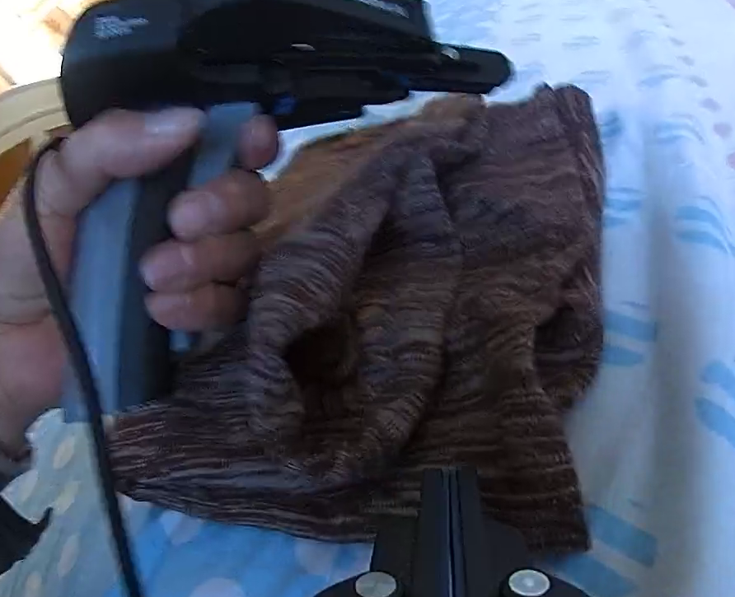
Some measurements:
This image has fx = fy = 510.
[request] Quick one: the spot at (602, 361) nearer the lens than the spot at (710, 496)?
[reply] Nope
[request] What distance separates the spot at (315, 369) from the camera?
[reply] The distance between the lens and the spot at (315, 369) is 16.4 cm.
[request] Locate the brown knit garment and estimate the distance from the camera (centimeters).
[reply] (436, 296), 17.3 cm
